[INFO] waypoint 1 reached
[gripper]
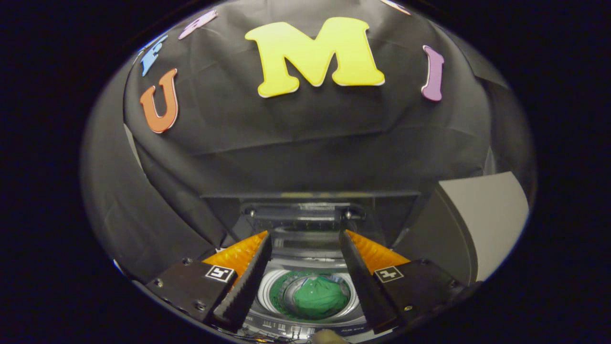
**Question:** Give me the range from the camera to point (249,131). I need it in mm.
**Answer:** About 446 mm.

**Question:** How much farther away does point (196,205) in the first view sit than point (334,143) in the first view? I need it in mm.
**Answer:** About 209 mm.

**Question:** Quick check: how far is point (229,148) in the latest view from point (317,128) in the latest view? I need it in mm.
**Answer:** About 312 mm.

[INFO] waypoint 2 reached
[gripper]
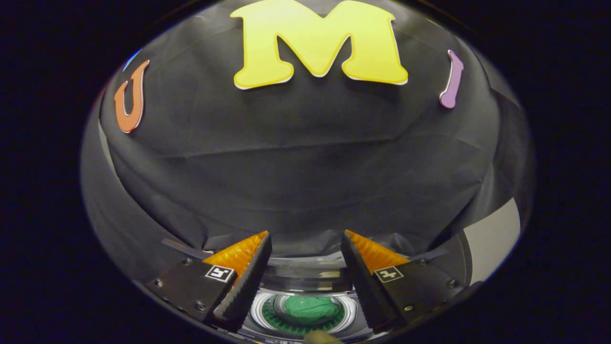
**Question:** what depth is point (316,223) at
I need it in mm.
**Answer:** About 653 mm.

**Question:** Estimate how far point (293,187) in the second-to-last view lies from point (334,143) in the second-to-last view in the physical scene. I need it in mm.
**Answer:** About 253 mm.

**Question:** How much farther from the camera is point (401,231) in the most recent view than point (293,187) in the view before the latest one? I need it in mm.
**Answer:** 150 mm.

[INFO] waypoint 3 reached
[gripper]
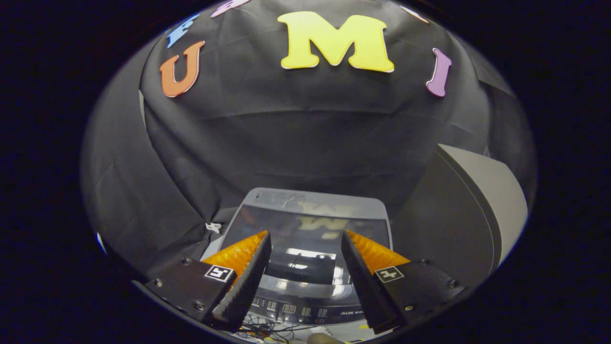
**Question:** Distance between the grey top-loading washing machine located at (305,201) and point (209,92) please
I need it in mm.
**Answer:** About 566 mm.

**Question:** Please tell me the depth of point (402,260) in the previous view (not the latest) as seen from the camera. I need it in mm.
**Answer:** About 81 mm.

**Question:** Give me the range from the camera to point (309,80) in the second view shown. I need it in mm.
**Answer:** About 250 mm.

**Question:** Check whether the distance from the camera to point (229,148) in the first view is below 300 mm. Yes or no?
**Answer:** No.

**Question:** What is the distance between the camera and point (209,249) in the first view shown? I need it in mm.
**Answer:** About 778 mm.

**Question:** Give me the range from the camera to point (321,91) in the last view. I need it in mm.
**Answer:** About 428 mm.

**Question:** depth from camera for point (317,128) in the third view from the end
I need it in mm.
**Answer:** About 444 mm.

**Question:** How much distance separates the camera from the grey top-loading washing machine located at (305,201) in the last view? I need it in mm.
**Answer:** About 336 mm.

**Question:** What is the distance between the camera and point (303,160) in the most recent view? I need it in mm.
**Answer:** About 631 mm.

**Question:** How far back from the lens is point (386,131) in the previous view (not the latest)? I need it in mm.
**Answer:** About 347 mm.

